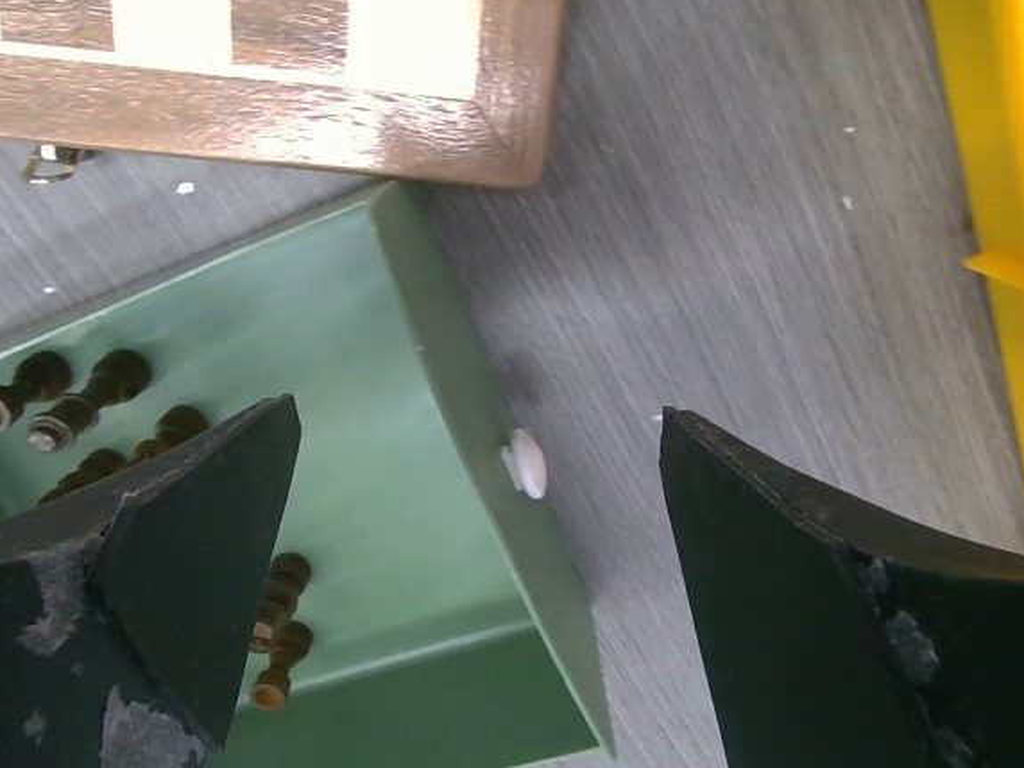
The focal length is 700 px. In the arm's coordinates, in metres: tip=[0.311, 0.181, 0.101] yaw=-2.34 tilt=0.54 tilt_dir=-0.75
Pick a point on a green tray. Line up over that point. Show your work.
Green tray: at (443, 605)
Spot straight below the gripper: (482, 308)
Gap right in the image: about -0.015 m
Gap up in the image: about -0.123 m
Image right, in the arm's axes = (cos(yaw), sin(yaw)) = (cos(-2.34), sin(-2.34)) = (-0.696, -0.718)
Image up, in the arm's axes = (-sin(yaw), cos(yaw)) = (0.718, -0.696)
Move = gap right * image right + gap up * image up = -0.015 * (-0.696, -0.718) + (-0.123) * (0.718, -0.696) = (-0.078, 0.096) m
Target = tip + move = (0.311, 0.181) + (-0.078, 0.096) = (0.233, 0.277) m
Length of the move = sqrt((-0.078)^2 + 0.096^2) = 0.124 m
Lined up to begin with (within 0.02 m)? 0.124 >= 0.02, so no
